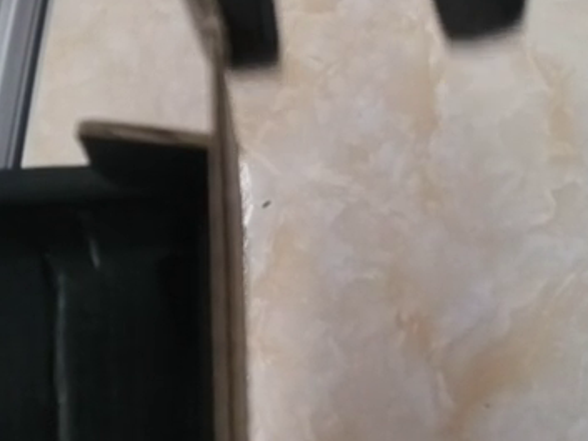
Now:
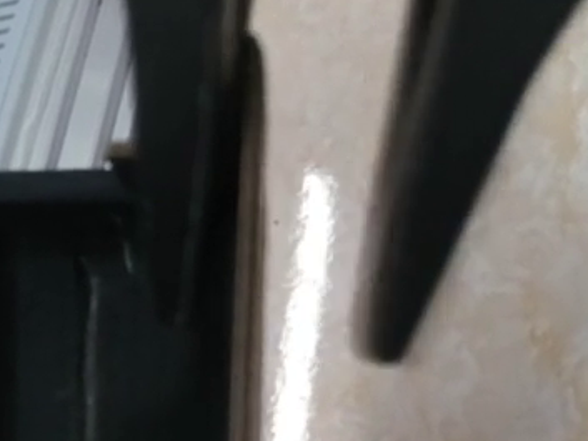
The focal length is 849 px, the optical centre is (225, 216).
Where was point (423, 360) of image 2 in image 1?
[290, 352]
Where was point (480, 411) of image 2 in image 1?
[350, 403]
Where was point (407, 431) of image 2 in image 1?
[277, 428]
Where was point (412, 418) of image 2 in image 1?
[282, 414]
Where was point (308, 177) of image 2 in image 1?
hidden
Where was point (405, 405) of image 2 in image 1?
[274, 401]
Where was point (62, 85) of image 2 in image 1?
out of view
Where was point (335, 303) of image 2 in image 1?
hidden
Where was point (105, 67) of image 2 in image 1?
out of view
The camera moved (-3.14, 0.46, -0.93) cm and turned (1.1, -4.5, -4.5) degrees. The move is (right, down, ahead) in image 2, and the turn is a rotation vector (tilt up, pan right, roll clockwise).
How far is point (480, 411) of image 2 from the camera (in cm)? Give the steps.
Match in image 1: (350, 403)
Lens distortion: too large to triangulate
Depth ≈ 30.0 cm
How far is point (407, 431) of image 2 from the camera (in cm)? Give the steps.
Match in image 1: (277, 428)
Lens distortion: too large to triangulate
Depth ≈ 30.9 cm
